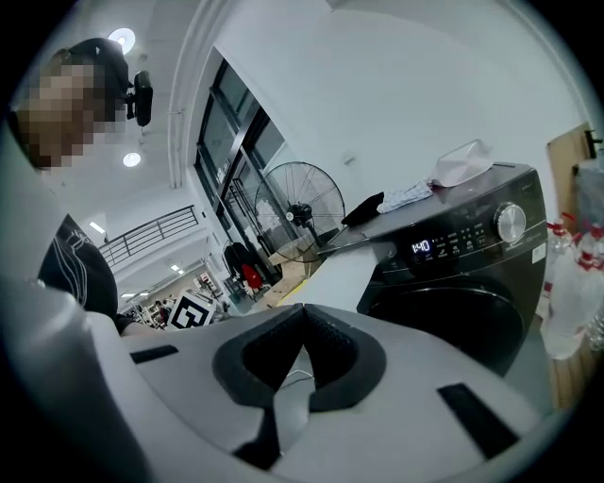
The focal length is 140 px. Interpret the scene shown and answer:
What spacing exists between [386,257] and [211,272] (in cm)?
598.2

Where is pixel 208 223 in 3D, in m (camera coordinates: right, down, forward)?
(-3.146, -0.482, 4.169)

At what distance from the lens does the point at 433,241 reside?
218mm

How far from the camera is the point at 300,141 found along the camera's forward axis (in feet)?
3.708

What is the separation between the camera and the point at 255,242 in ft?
10.744

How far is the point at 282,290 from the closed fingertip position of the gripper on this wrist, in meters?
1.531

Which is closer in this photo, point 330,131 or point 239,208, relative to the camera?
point 330,131

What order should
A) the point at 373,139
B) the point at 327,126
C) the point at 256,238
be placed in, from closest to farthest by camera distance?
the point at 373,139, the point at 327,126, the point at 256,238

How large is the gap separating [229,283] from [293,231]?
10.559 ft

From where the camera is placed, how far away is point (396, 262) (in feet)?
0.939

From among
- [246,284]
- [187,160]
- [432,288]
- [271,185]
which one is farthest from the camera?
[187,160]

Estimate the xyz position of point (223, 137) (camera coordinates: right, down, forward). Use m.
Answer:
(-1.816, -2.268, 2.569)

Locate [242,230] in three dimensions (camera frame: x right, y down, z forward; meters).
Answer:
(-1.542, -0.178, 3.396)

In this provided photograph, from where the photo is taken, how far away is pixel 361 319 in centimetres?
7.7

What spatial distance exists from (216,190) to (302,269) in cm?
349.2

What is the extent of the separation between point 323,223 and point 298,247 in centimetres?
45.0

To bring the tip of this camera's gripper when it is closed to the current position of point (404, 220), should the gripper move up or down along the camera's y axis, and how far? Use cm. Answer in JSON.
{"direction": "up", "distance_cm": 9.2}

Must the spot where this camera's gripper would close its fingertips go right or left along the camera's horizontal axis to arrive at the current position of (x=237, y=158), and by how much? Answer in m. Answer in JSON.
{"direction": "left", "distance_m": 1.191}

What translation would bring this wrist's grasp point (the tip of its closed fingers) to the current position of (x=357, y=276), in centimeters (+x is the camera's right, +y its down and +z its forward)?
(11.9, 2.9, 17.7)

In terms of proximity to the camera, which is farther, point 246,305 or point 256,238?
point 246,305

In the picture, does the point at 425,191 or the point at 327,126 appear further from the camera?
the point at 327,126

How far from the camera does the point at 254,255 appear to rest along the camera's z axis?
3.351 metres

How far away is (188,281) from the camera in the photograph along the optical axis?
4.397 metres

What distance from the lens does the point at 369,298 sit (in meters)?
0.367

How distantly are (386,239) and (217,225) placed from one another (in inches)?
184.45

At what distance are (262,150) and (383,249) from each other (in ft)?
7.880

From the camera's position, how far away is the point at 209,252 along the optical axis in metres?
4.979
